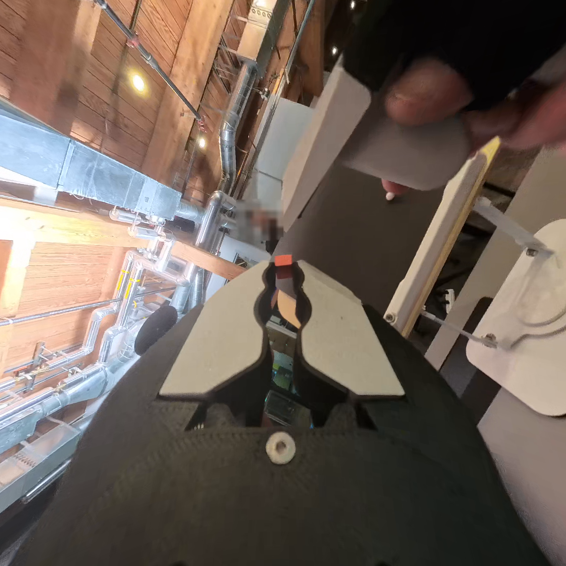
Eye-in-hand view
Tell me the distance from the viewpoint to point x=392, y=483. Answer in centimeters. 4.4
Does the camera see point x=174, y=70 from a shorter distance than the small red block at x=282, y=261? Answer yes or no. No.
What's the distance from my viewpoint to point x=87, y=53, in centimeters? 167.0
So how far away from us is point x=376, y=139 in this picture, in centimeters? 8.9
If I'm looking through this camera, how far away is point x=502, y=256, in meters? 0.401
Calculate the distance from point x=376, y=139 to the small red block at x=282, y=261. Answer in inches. 2.7
